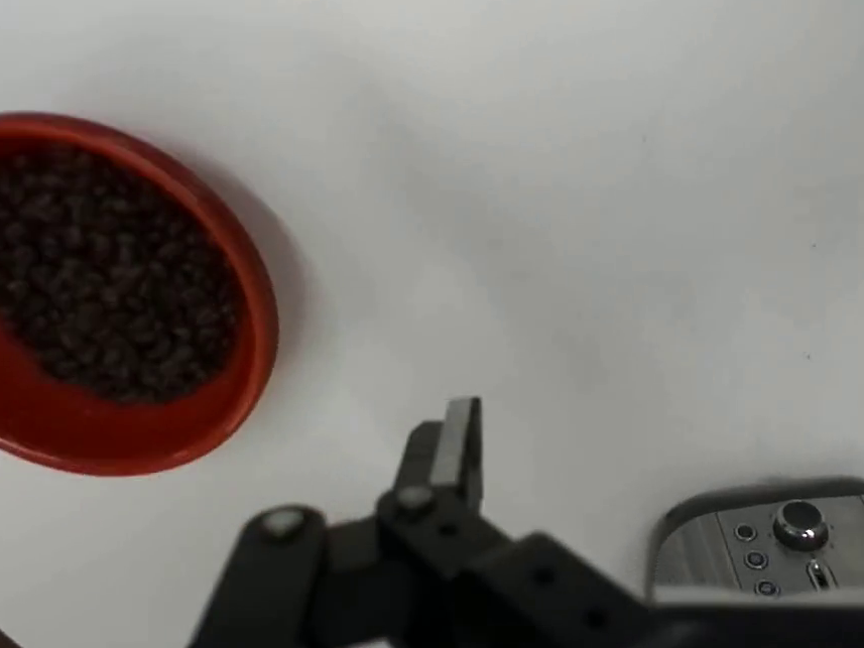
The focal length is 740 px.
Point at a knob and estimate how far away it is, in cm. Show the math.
Location: (801, 528)
Endpoints: (800, 500), (800, 550)
Size in the image = 550 − 500 = 50 px
Physical size ≈ 2.7 cm
Distance from the camera = focal length × physical size ÷ size in the image = 740 × 2.7 ÷ 50 = 40.0 cm
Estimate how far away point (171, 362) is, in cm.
35.2
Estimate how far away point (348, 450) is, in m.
0.429
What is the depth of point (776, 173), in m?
0.353
